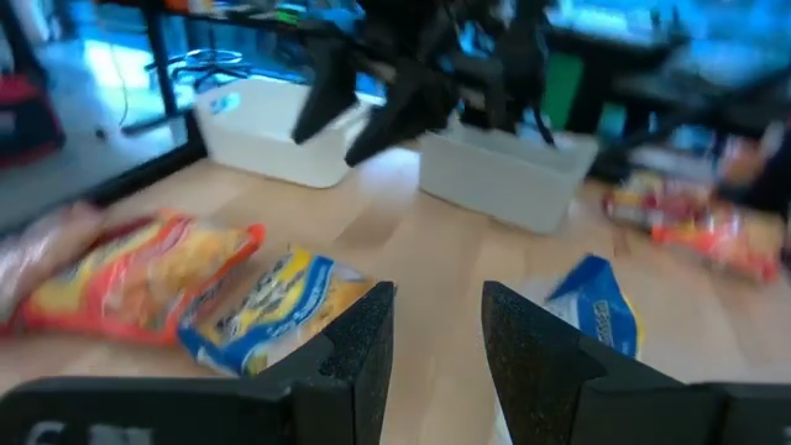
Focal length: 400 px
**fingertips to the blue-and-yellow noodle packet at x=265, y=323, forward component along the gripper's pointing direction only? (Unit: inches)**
Close to 5.6 inches.

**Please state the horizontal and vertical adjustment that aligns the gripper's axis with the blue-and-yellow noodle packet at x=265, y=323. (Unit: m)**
You'd move 0.104 metres left and 0.103 metres down.

